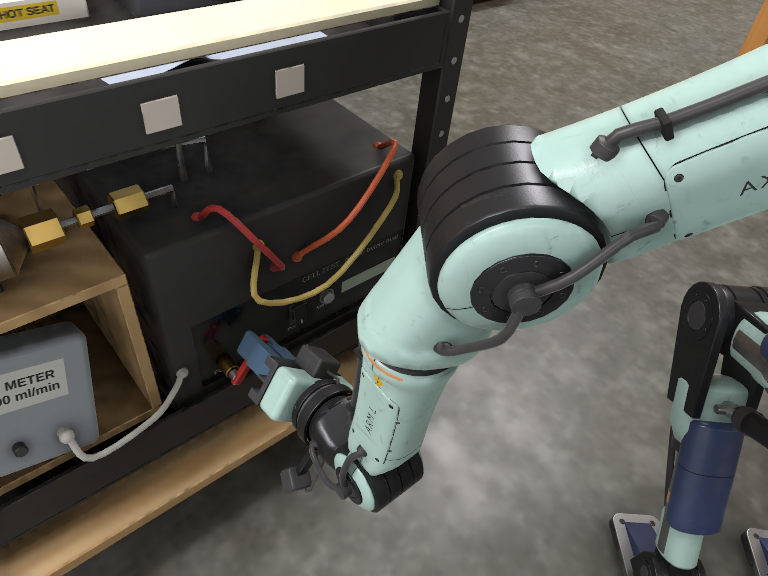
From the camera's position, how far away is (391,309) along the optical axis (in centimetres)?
35.2

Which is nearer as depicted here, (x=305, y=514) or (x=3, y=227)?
(x=3, y=227)

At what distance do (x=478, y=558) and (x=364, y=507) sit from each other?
39.8cm

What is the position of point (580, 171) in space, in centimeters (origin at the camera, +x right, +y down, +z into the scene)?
(9.3, -5.5, 28.1)

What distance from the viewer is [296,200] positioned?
0.650m

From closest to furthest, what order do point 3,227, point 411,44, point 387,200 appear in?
1. point 3,227
2. point 411,44
3. point 387,200

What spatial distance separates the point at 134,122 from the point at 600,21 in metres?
2.557

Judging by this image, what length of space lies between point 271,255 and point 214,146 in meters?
0.177

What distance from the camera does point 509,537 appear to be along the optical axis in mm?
871

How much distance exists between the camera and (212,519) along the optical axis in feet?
2.789

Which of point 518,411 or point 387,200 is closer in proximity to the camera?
point 387,200

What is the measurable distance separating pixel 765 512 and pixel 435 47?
0.874 meters

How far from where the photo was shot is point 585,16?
255.8cm

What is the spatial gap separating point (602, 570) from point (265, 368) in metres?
0.579

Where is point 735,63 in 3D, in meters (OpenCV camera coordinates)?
(0.162, -0.104, 0.275)

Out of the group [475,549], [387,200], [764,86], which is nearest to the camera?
[764,86]

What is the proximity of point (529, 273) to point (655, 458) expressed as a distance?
2.784 feet

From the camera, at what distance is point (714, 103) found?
0.850 feet

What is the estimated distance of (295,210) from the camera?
0.655 meters

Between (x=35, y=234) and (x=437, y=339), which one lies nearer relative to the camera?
(x=437, y=339)

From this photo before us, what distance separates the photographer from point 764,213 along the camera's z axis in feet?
5.125

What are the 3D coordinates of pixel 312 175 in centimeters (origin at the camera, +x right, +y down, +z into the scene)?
(-8.2, -12.9, 68.4)

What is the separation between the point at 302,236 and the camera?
27.10 inches
